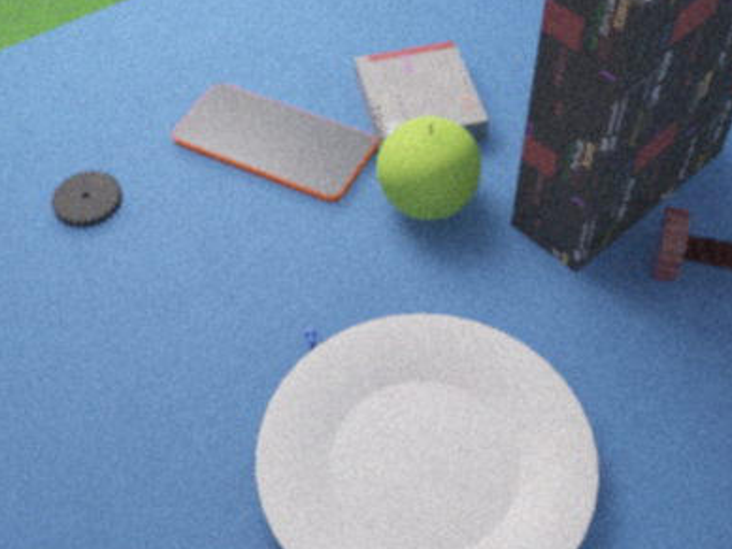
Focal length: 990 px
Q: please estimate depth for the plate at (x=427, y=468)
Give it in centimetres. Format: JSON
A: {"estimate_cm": 58.3}
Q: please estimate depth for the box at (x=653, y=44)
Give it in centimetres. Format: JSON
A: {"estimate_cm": 53.3}
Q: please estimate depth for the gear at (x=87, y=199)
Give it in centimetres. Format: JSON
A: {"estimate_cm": 70.9}
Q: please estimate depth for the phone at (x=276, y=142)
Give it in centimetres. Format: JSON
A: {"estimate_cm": 74.0}
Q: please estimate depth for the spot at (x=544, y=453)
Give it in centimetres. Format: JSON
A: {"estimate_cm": 58.2}
